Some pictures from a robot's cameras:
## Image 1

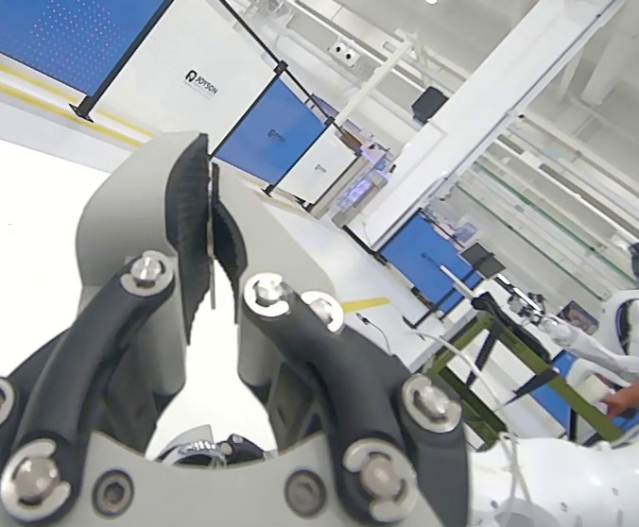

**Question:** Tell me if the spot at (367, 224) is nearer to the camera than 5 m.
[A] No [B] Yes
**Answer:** [A]

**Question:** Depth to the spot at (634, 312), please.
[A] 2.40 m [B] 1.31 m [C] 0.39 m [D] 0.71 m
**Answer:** [A]

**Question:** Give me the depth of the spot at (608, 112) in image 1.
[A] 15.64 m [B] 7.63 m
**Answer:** [B]

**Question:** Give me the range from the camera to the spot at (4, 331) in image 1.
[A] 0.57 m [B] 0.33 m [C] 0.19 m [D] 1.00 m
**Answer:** [B]

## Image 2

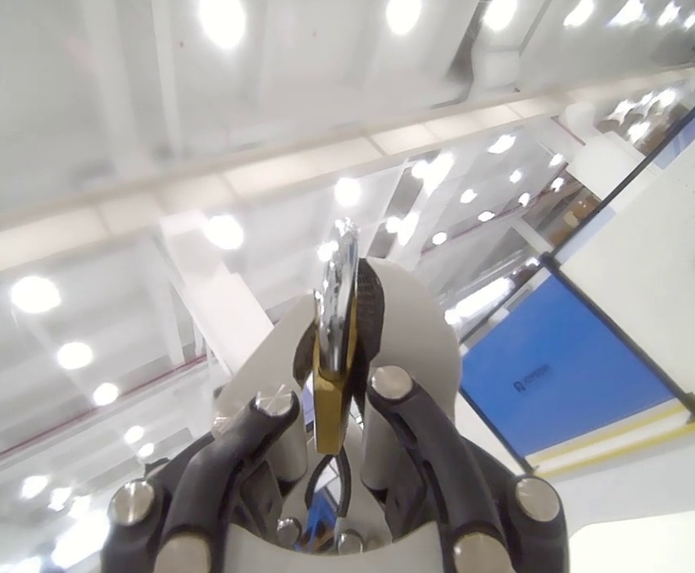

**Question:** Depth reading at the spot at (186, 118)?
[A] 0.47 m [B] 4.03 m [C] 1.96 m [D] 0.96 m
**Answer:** [B]

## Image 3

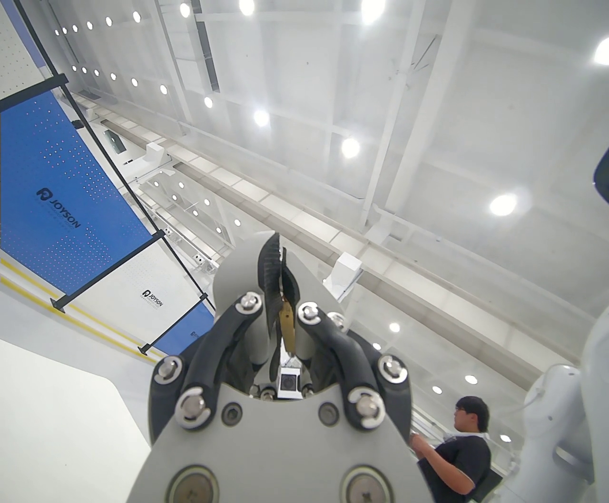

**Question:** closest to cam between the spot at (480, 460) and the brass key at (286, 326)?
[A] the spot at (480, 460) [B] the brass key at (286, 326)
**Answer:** [B]

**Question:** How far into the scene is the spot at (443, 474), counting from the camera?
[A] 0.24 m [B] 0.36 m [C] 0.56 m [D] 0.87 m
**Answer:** [D]

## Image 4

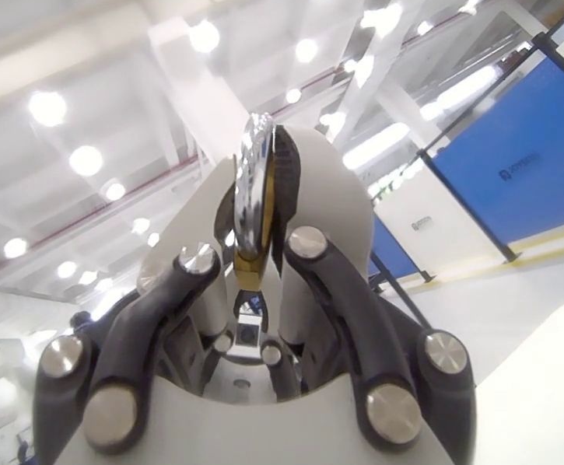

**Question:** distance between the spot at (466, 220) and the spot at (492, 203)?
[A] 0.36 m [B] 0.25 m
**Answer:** [A]

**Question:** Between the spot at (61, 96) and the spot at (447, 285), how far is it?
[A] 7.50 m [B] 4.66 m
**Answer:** [B]

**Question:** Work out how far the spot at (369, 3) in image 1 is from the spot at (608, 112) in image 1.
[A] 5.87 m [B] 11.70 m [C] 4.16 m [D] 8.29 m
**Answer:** [C]

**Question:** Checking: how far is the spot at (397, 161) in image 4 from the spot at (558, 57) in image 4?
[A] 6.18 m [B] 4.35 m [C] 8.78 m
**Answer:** [B]

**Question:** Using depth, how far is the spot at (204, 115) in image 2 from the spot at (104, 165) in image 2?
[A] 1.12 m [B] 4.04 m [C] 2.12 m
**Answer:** [A]

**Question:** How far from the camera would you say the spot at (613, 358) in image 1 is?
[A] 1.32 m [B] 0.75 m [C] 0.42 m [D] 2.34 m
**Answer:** [D]

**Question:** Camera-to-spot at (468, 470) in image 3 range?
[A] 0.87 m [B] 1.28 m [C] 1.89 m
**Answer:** [A]

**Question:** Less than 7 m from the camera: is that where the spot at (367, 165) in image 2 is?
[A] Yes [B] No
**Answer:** [A]

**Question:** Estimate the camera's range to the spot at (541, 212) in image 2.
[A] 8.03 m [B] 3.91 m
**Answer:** [A]

